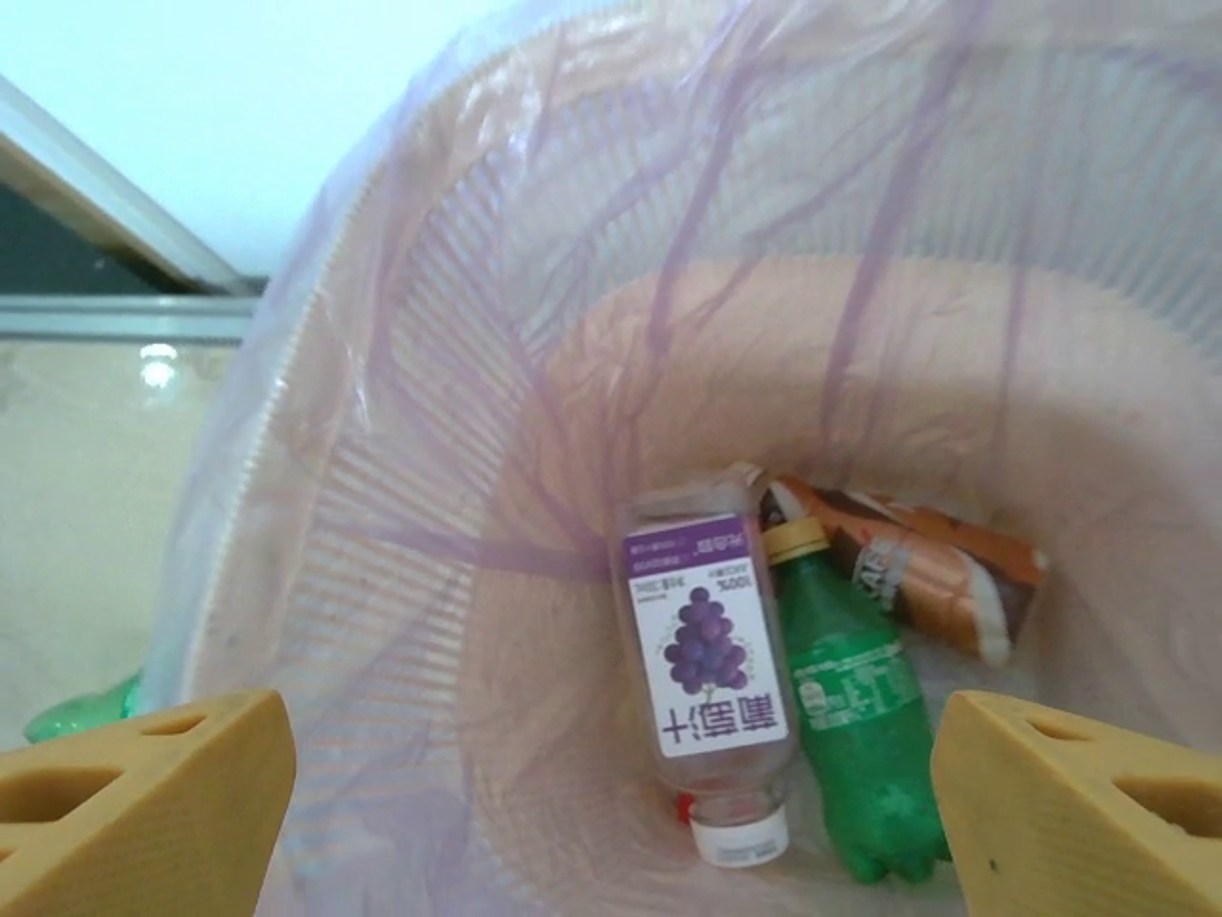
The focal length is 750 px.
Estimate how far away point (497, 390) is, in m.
0.254
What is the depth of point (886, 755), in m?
0.317
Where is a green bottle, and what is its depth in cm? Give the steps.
Position in the image: (867, 736)
Endpoints: (835, 569), (892, 870)
Apparent span = sqrt((892 - 835)^2 + (870 - 569)^2) = 306 px
Real span ≈ 12.8 cm
Depth = focal length * real span / apparent span = 750 * 12.8 / 306 = 31.4 cm
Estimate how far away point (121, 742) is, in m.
0.076
